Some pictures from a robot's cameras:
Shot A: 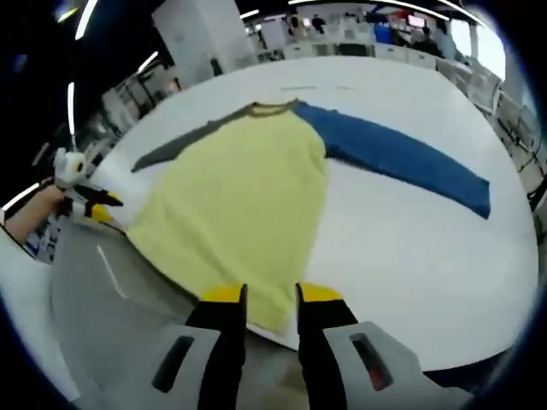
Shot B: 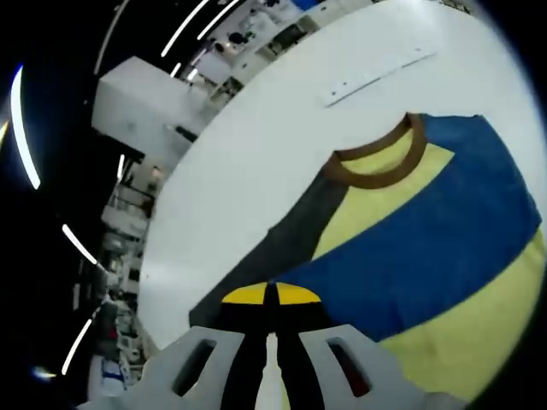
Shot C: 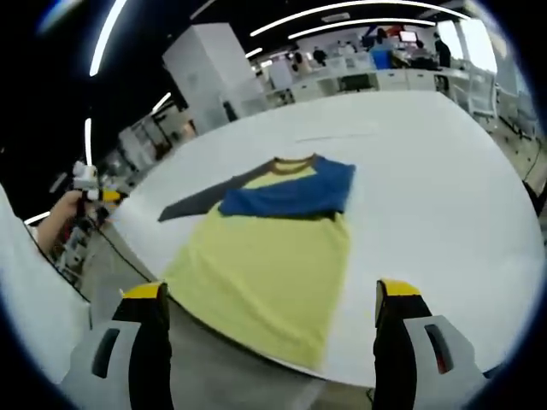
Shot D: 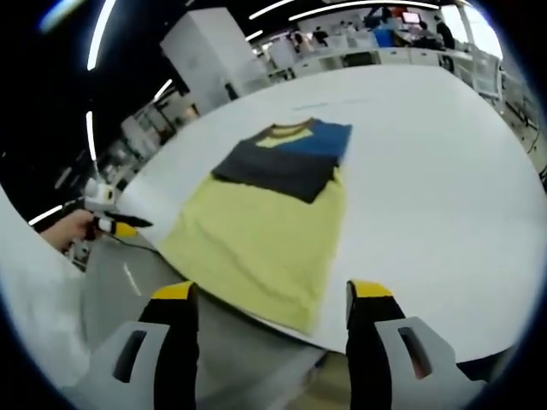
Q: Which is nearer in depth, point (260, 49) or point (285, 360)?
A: point (285, 360)
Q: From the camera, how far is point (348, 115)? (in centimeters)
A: 38.5
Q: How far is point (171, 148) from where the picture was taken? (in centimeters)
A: 122.0
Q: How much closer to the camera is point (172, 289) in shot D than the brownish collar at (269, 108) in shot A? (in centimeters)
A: 31.6
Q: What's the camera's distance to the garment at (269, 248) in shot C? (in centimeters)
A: 30.7
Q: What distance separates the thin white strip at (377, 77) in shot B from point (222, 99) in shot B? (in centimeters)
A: 312.6
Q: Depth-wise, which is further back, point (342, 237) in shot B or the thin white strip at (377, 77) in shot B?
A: thin white strip at (377, 77) in shot B
